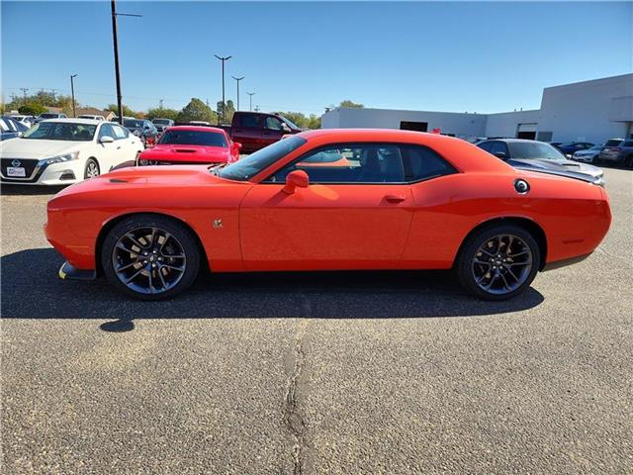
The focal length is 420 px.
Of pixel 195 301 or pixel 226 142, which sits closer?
pixel 195 301

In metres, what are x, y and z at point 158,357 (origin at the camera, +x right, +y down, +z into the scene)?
(-1.00, 0.76, 2.65)

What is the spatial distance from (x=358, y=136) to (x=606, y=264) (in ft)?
11.9

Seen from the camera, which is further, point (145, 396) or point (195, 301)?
point (195, 301)

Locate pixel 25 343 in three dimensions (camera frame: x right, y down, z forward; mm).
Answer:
(-1907, 696, 2729)

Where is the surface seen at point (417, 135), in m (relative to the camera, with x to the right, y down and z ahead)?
(0.91, -0.92, 3.74)

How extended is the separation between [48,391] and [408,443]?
194cm

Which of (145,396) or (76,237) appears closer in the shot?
(145,396)

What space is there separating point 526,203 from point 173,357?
3017 mm

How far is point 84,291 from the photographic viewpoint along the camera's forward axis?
3.54m

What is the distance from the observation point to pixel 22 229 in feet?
17.7

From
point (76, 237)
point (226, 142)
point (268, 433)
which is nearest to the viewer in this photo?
point (268, 433)

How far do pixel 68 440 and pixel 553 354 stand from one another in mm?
2982

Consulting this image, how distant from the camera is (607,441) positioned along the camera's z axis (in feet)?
6.93

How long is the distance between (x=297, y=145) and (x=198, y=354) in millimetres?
1853

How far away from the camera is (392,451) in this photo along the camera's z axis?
6.49 ft

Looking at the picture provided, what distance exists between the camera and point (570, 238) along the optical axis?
145 inches

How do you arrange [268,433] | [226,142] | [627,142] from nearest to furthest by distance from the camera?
[268,433] → [226,142] → [627,142]

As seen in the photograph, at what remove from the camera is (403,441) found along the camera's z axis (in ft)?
6.70

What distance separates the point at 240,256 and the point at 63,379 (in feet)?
4.74

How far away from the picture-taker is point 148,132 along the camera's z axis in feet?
80.6

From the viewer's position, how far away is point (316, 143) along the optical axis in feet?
11.4

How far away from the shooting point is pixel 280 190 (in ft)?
10.9
